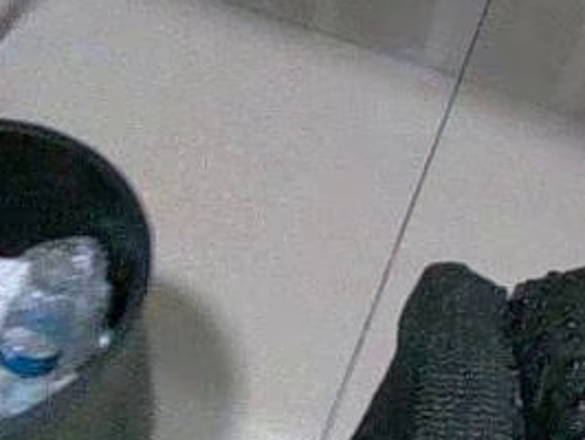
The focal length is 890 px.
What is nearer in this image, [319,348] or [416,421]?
[416,421]

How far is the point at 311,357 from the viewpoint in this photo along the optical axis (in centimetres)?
86.7

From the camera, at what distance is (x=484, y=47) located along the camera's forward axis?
1117 mm

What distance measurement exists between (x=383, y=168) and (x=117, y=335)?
47.5cm

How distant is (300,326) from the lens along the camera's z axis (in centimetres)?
88.5

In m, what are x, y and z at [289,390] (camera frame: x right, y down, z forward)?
(-0.003, 0.161, 0.849)

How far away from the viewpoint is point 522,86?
1082mm

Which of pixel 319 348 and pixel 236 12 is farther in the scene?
pixel 236 12

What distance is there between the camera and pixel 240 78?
1.061 meters

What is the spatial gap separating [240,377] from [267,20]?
0.469m

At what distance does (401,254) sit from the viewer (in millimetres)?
935

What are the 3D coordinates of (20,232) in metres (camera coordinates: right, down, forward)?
(-0.214, 0.011, 0.757)

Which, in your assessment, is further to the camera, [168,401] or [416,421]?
[168,401]

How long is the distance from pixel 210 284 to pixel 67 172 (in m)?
0.258

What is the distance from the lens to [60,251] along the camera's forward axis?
29.13 inches

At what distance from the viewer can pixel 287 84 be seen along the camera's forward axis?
105.9 cm

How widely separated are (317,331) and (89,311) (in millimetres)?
240

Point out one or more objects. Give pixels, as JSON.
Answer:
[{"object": "black rubbish bin", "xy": [3, 419]}]
